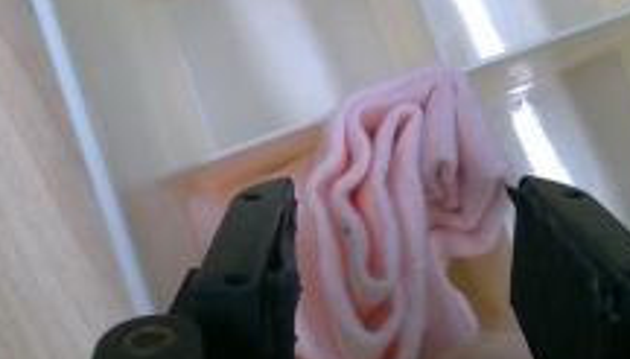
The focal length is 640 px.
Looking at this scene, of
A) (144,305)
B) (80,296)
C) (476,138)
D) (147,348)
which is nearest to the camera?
(147,348)

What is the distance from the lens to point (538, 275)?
0.086 meters

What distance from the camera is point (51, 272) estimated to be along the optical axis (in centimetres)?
17.8

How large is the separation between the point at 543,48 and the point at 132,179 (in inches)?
3.73

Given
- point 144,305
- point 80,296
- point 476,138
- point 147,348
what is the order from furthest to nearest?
point 80,296 > point 476,138 > point 144,305 > point 147,348

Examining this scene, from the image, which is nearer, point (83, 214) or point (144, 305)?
point (144, 305)

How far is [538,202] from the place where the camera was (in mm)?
88

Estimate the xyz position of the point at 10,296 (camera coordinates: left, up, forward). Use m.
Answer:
(0.083, -0.032, 0.178)

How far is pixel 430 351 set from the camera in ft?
0.415

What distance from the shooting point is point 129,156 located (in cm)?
11.6

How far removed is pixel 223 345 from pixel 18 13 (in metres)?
0.151

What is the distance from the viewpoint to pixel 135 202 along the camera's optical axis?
109 mm

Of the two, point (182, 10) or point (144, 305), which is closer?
point (144, 305)

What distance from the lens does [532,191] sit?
9.1 cm

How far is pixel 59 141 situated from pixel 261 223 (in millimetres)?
116

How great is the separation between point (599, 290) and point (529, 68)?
101 mm

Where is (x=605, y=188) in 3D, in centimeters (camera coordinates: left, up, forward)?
(-8.3, -0.3, 17.6)

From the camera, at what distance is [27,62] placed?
0.184 metres

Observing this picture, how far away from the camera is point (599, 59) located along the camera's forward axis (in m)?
0.179

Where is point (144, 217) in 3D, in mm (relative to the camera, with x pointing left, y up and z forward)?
(29, -7, 111)

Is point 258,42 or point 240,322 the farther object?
point 258,42

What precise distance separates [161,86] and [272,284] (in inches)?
4.42

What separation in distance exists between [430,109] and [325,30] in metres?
0.069
